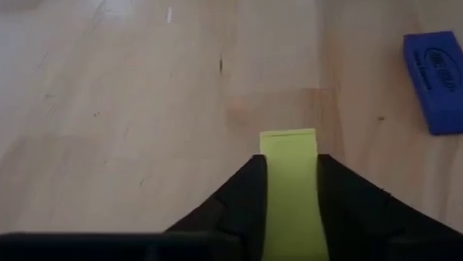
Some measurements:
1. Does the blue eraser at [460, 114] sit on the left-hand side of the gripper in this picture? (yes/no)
no
